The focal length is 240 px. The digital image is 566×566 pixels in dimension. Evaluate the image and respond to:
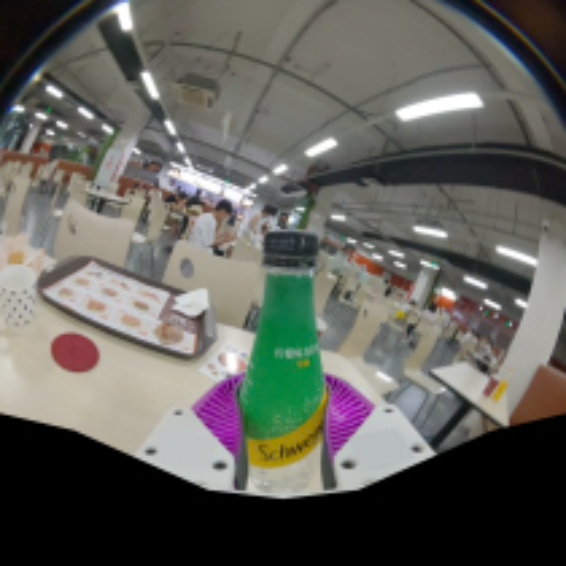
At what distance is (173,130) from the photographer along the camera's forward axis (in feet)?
15.387

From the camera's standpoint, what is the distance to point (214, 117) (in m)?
4.463

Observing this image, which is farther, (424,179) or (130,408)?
(424,179)

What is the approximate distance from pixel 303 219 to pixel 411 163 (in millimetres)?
4037

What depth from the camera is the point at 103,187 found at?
14.879 ft

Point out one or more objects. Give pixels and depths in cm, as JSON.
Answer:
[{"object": "green bottle", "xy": [284, 362], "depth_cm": 9.7}]

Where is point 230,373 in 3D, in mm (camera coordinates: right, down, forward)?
(-95, 163, 396)

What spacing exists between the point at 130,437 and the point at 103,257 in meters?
0.695

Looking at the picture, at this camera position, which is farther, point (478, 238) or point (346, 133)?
point (478, 238)

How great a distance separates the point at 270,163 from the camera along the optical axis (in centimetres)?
658.7

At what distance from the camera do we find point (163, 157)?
19.434ft

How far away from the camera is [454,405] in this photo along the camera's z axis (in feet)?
8.192

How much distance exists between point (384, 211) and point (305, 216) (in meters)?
2.400

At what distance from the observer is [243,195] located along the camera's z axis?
7114 mm

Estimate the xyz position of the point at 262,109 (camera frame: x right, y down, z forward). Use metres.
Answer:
(-0.410, -3.477, 3.737)

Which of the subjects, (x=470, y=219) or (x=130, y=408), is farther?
(x=470, y=219)

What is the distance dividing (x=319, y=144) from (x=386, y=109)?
4.317 ft

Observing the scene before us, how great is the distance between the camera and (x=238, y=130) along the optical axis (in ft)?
16.283
